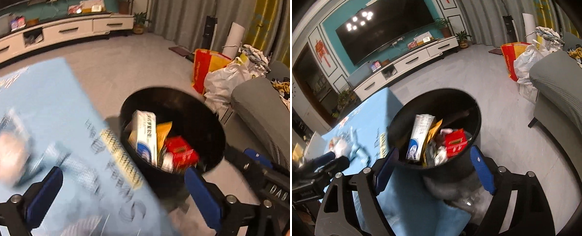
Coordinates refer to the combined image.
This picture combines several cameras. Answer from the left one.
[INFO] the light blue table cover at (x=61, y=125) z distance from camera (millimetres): 236
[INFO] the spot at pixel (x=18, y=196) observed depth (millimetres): 52
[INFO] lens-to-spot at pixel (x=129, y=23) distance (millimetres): 1805
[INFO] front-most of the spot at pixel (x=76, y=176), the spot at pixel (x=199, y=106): spot at pixel (x=76, y=176)
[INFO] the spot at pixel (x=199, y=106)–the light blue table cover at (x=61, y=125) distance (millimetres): 306
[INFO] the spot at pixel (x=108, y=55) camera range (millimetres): 1429
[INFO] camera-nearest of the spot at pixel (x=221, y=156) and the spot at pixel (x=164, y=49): spot at pixel (x=221, y=156)
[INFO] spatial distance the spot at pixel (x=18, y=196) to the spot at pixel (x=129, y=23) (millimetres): 2227
